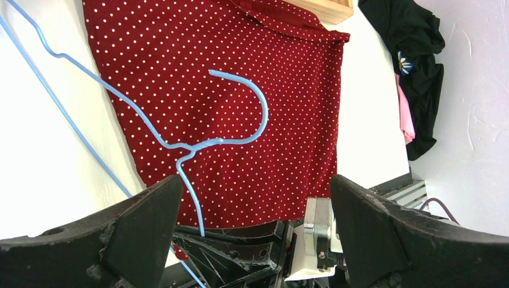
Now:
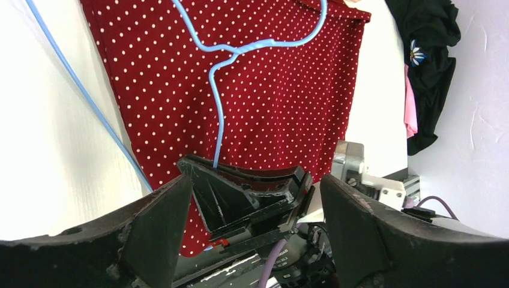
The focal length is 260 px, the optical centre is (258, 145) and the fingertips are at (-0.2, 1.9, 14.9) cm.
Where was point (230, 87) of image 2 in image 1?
[219, 112]
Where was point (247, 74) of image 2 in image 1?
[234, 99]
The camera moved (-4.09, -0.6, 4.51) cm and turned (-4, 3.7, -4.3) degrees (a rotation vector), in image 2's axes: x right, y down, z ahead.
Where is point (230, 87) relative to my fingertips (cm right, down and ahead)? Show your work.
In image 1: (219, 112)
Lens distortion: small
Without the rotation = (219, 112) rotated by (4, -3.7, 4.3) degrees = (204, 89)
Parallax in x = 204 - 230 = -26 px
Pixels from centre = 204 - 258 = -54 px
Depth = (focal length × move right - pixels from centre × move ahead) / parallax = (260 × (-4.09) - (-54) × 4.51) / (-26) = (-1063.4 - (-243.54)) / (-26) = -819.86 / (-26) = 31.5 cm
Right of the camera = (x - centre x) × depth / focal length = (230 - 258) × 31.5 / 260 = -3.4 cm
Down from the camera = (y - centre y) × depth / focal length = (87 - 145) × 31.5 / 260 = -7.0 cm
Offset = (right, down, depth) - fingertips = (-3.4, -7.0, 31.5) - (-0.2, 1.9, 14.9) = (-3.2, -8.9, 16.6) cm
Would closing now pinch that exact spot? no
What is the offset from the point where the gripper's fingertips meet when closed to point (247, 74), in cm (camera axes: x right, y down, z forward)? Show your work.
In image 1: (234, 99)
Lens distortion: small
Without the rotation = (234, 99) rotated by (4, -3.7, 4.3) degrees = (221, 77)
Parallax in x = 221 - 247 = -26 px
Pixels from centre = 221 - 258 = -37 px
Depth = (focal length × move right - pixels from centre × move ahead) / parallax = (260 × (-4.09) - (-37) × 4.51) / (-26) = (-1063.4 - (-166.87)) / (-26) = -896.53 / (-26) = 34.5 cm
Right of the camera = (x - centre x) × depth / focal length = (247 - 258) × 34.5 / 260 = -1.5 cm
Down from the camera = (y - centre y) × depth / focal length = (74 - 145) × 34.5 / 260 = -9.4 cm
Offset = (right, down, depth) - fingertips = (-1.5, -9.4, 34.5) - (-0.2, 1.9, 14.9) = (-1.3, -11.3, 19.6) cm
Would closing now pinch that exact spot? no
